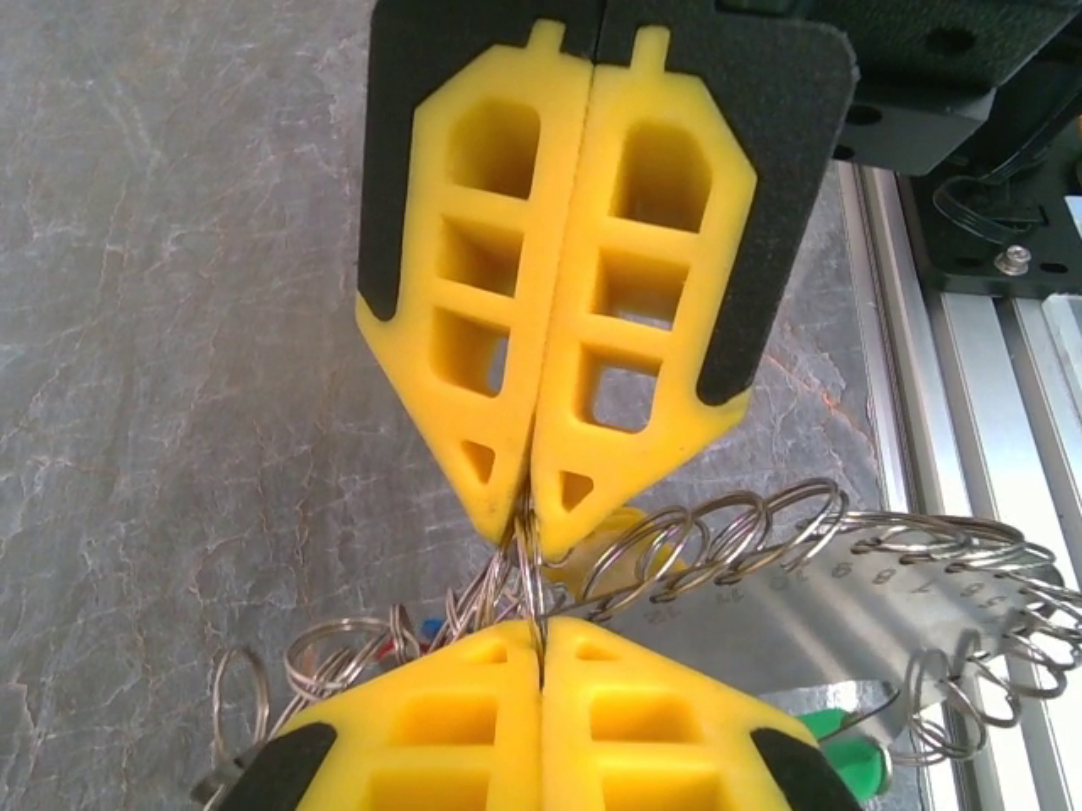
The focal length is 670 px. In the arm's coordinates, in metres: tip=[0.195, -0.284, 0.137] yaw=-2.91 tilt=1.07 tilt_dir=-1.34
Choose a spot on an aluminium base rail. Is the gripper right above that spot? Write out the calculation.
Aluminium base rail: pixel (998, 389)
Going straight down, the gripper lands at: (553, 769)
Offset right in the picture ≈ 0.183 m
Offset up in the picture ≈ 0.134 m
Picture right, in the arm's axes = (cos(yaw), sin(yaw)) = (cos(-2.91), sin(-2.91)) = (-0.973, -0.230)
Picture up, in the arm's axes = (-sin(yaw), cos(yaw)) = (0.230, -0.973)
Move = offset right × picture right + offset up × picture up = 0.183 × (-0.973, -0.230) + 0.134 × (0.230, -0.973) = (-0.147, -0.172) m
Target = tip + move = (0.195, -0.284) + (-0.147, -0.172) = (0.048, -0.456) m
Length of the move = √((-0.147)² + (-0.172)²) = 0.226 m
Lined up (within 0.02 m)? 0.226 ≥ 0.02, so no
